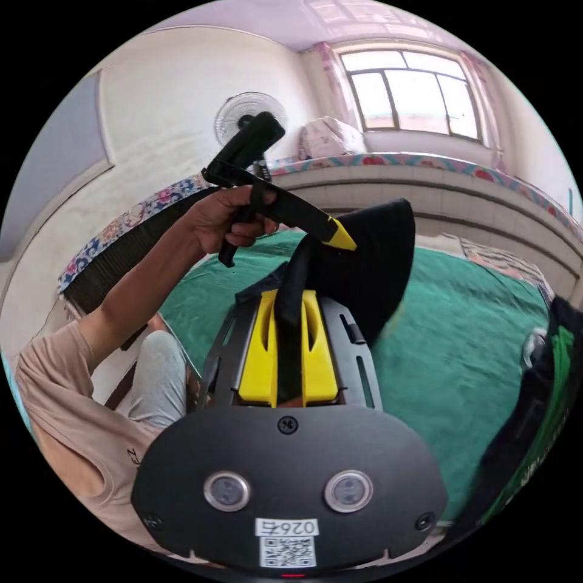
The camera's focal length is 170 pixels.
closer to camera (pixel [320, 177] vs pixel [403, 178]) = pixel [403, 178]
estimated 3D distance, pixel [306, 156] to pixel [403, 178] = 3.94 m
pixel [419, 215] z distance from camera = 2.46 m
